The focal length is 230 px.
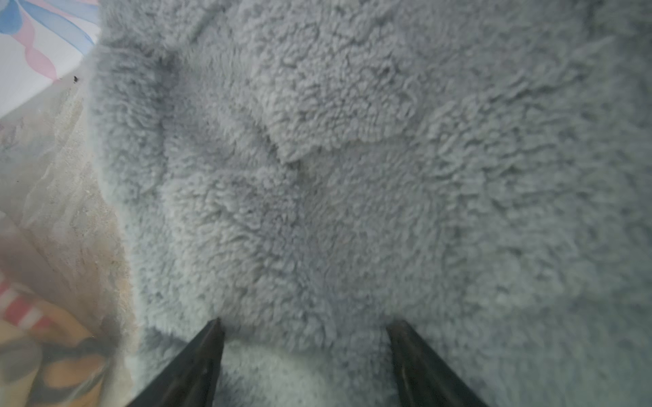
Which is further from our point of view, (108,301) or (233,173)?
(108,301)

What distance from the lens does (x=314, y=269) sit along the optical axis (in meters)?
0.088

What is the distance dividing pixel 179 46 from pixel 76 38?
329mm

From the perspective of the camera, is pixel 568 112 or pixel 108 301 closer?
pixel 568 112

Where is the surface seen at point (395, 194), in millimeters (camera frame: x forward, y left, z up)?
(84, -31, 3)

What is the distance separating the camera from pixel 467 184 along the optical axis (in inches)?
3.00

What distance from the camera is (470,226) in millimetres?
78

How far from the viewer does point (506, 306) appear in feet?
0.250

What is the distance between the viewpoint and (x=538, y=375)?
0.243ft

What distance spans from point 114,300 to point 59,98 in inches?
11.42

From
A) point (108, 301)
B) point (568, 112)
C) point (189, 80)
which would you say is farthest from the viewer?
point (108, 301)

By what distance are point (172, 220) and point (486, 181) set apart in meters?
0.115

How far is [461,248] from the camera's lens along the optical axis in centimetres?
8.0

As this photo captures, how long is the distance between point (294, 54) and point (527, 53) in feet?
0.244

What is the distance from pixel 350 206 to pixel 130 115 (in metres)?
0.097

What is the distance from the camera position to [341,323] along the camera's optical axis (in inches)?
3.42

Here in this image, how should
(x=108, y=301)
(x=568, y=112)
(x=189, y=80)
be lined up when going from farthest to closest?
(x=108, y=301) → (x=189, y=80) → (x=568, y=112)

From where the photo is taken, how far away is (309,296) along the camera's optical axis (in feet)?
0.282

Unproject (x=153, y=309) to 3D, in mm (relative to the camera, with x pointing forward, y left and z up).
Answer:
(99, 69, -43)

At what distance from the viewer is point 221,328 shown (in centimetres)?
8.7

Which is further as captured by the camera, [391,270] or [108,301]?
[108,301]

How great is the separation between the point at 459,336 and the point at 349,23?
10.8 centimetres

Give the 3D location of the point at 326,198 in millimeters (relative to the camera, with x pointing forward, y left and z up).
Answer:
(90, -6, 2)
